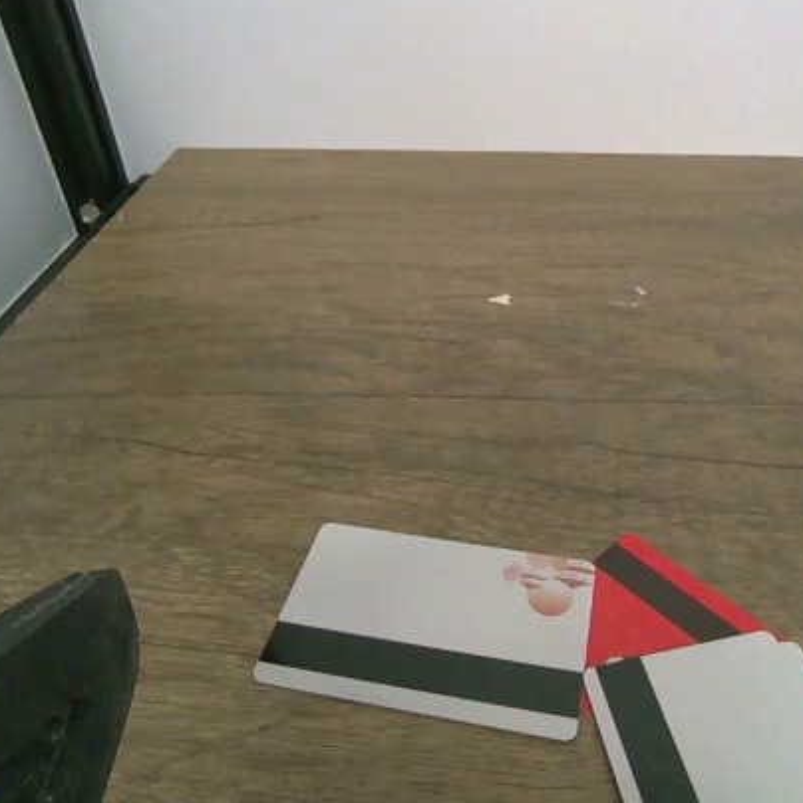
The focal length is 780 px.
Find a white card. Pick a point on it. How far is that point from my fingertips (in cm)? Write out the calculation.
Where the fingertips would meet: at (494, 616), depth ≈ 9.5 cm
White card: at (404, 623), depth ≈ 21.7 cm
Forward = object depth − fingertip depth = 21.7 − 9.5 = 12.2 cm
Right of the fingertips ≈ -2.4 cm
Down from the fingertips ≈ 4.6 cm
Straight-line distance = √(forward² + right² + down²) = √(12.2² + (-2.4)² + 4.6²) = 13.3 cm
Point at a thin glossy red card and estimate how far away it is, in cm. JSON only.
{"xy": [650, 609], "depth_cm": 21.9}
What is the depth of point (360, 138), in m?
0.483
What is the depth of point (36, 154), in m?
0.451
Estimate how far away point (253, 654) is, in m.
0.210
